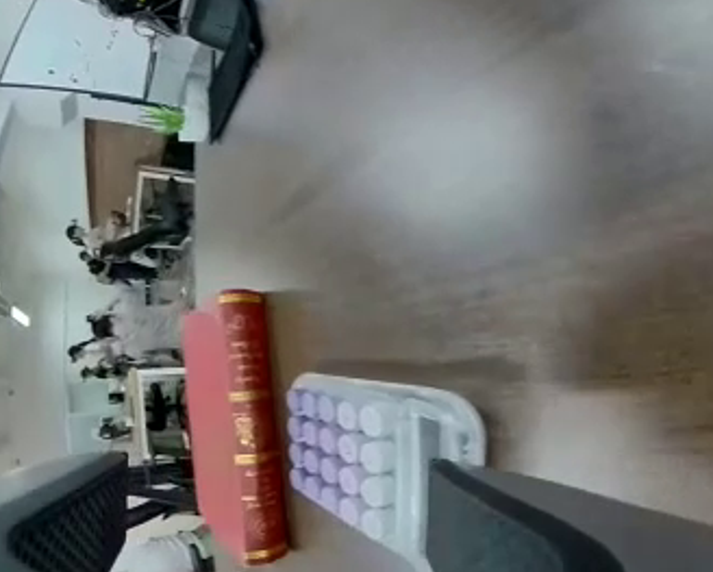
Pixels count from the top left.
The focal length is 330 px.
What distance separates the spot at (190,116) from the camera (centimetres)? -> 49.4cm
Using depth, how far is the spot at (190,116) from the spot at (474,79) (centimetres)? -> 52.5cm
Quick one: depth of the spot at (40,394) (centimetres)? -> 370.7cm
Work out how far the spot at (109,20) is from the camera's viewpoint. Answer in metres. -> 1.435m
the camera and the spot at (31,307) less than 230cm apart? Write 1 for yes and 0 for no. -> 0
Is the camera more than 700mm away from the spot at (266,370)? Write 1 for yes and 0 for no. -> 0
